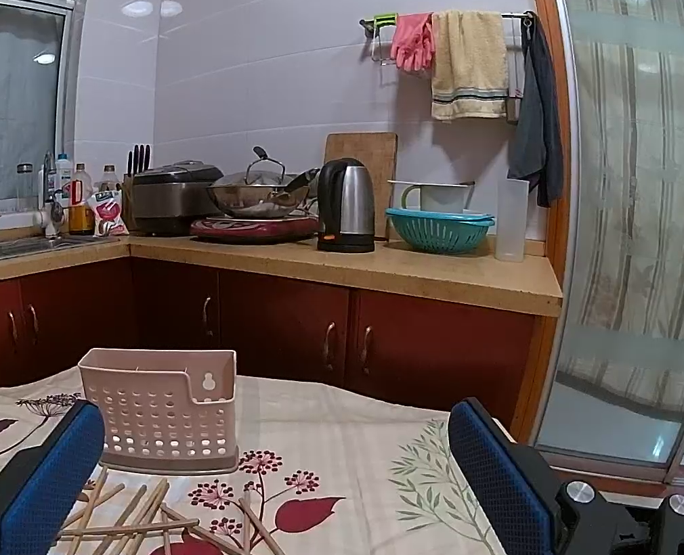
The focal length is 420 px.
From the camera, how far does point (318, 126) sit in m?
1.434

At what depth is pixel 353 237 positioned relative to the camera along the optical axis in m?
1.021

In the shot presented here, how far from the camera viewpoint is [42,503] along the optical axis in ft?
0.206

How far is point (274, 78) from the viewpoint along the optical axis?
1.471 meters

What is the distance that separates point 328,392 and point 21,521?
70.9cm

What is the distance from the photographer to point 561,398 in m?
1.453

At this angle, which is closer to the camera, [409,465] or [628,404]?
[409,465]

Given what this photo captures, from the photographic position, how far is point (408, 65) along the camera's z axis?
44.76 inches

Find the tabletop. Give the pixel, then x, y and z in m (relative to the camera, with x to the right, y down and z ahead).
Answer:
(412, 527), at (0.087, 0.270, 0.393)

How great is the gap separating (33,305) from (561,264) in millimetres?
1476

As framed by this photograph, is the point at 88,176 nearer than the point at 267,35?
Yes

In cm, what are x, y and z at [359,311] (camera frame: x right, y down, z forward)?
(3.6, 6.9, 85.4)

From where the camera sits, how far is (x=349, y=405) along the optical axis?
2.290ft

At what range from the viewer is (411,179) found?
1329 millimetres

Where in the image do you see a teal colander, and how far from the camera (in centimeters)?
(439, 229), 103.4 centimeters

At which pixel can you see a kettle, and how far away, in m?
(346, 206), 1.002 m

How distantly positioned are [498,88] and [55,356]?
146.7cm

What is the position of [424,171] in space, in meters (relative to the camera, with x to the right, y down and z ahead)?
(0.272, -0.340, 1.308)

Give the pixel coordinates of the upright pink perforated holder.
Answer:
(161, 412)

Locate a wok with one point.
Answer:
(260, 195)

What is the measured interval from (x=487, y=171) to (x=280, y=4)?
3.380 ft

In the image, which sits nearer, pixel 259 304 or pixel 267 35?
pixel 259 304
